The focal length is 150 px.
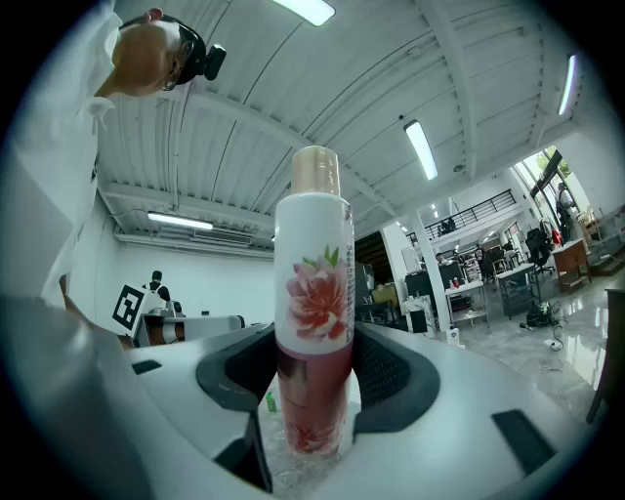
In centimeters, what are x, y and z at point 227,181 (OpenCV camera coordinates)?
(-134.4, -106.3, 192.9)

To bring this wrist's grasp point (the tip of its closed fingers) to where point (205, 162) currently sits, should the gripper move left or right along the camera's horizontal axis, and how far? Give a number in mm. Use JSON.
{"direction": "left", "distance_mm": 1471}

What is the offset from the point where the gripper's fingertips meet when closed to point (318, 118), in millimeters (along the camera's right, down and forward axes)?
(46, -1538, 1221)

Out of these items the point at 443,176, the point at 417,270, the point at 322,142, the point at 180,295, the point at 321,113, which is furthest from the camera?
the point at 417,270

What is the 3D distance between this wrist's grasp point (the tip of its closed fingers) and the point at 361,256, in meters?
5.255

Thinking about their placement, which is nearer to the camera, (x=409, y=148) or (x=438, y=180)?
(x=409, y=148)

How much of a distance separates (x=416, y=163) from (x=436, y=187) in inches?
43.83

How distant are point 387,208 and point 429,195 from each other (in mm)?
1072

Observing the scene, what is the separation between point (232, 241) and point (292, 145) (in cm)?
257.1

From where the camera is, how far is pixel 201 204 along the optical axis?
2.092 m

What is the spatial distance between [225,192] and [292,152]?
4.291ft

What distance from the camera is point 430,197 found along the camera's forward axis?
2.721 metres

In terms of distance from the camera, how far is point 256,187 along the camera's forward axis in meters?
2.171

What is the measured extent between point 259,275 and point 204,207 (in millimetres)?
2412

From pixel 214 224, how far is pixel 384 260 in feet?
16.800

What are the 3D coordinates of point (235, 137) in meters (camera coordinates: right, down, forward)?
(-0.933, -1.336, 1.355)

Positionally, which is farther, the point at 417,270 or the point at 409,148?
the point at 417,270

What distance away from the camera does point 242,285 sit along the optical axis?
363.3 cm

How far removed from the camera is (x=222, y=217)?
2.692 metres

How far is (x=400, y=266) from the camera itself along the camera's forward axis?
12.483 ft

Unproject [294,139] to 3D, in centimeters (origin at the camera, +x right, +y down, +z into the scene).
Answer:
(-23.5, -125.5, 141.6)

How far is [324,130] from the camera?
1.474 metres

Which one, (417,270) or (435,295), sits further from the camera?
(417,270)

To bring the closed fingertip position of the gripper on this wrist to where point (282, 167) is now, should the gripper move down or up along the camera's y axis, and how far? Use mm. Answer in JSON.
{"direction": "up", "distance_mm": 1241}

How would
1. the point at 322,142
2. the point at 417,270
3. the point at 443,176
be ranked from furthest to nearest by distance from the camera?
the point at 417,270 > the point at 443,176 > the point at 322,142

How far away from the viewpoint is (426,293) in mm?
2825

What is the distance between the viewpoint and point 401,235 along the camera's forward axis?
5026 mm
